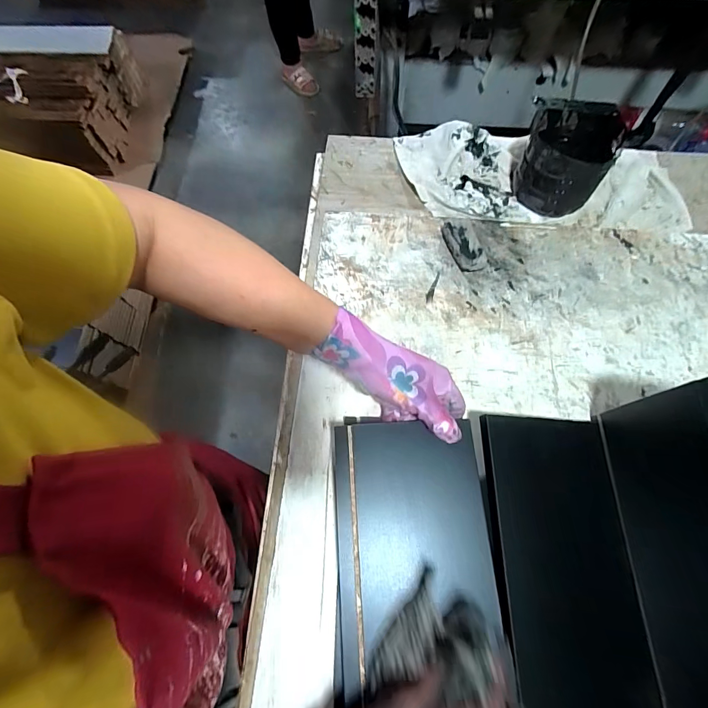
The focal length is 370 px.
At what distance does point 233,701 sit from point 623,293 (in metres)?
0.564

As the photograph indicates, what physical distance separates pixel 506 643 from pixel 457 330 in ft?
0.964

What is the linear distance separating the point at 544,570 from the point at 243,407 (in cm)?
109.4

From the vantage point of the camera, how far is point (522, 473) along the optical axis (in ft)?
1.632

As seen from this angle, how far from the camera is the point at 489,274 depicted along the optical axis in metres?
0.460

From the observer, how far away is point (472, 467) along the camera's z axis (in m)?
0.371

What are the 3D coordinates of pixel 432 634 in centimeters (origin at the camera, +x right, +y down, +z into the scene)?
(6.0, 21.4, 28.2)

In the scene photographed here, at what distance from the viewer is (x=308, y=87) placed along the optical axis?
2083mm

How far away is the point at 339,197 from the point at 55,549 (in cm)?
48.8

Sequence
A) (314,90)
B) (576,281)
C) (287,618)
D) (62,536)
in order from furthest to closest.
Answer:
(314,90), (576,281), (287,618), (62,536)

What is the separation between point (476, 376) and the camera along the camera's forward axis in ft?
1.361

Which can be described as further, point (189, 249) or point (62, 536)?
point (189, 249)

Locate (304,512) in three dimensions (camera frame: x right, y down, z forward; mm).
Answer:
(-49, 155, 362)

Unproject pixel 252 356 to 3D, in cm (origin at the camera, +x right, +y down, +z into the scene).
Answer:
(-39.4, 0.8, 143.4)

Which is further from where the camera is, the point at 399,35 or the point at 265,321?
the point at 399,35

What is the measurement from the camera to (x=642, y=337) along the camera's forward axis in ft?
1.414

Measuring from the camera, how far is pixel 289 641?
329 mm

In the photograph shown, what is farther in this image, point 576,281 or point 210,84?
point 210,84

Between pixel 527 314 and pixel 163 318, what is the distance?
1.468 meters

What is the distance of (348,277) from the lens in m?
0.463

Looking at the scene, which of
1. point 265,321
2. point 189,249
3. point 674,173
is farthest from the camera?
point 674,173

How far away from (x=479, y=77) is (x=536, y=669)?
151.9cm

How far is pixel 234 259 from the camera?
0.283 meters
